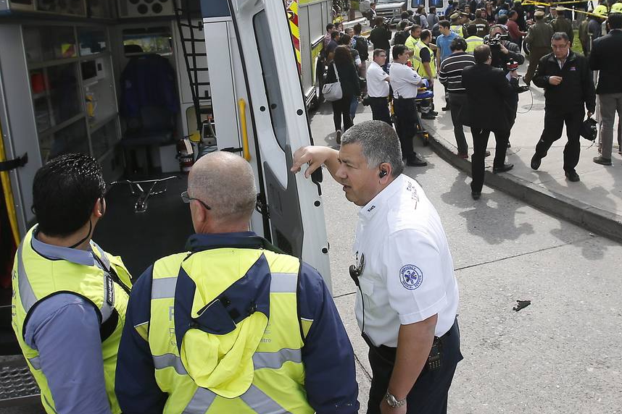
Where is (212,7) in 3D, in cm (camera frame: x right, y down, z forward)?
(-60, -123, 379)

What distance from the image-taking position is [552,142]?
7.59 meters

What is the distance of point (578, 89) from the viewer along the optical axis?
7.00 meters

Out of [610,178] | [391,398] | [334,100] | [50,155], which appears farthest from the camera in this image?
[334,100]

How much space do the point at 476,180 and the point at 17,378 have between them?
5364 mm

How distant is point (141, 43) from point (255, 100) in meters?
5.09

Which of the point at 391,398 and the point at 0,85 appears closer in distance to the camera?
the point at 391,398

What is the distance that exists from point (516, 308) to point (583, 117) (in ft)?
11.2

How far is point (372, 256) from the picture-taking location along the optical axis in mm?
2399

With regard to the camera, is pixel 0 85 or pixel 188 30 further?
pixel 188 30

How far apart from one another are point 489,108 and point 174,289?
18.9 feet

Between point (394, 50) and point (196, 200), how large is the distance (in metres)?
6.83

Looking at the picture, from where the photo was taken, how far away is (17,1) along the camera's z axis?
187 inches

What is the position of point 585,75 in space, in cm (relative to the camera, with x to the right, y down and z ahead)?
(327, -157, 713)

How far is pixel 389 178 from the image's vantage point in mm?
2525

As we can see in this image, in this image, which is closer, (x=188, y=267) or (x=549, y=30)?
(x=188, y=267)

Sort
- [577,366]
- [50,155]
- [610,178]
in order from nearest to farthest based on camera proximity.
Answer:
1. [577,366]
2. [50,155]
3. [610,178]

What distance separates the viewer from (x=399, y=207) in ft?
7.85

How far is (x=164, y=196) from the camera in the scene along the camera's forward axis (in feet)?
23.5

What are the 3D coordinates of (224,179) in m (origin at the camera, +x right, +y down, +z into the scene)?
(-0.28, -0.09, 2.06)

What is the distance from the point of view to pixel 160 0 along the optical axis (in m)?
7.62

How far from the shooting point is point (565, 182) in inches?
284

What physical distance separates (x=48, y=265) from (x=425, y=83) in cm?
857
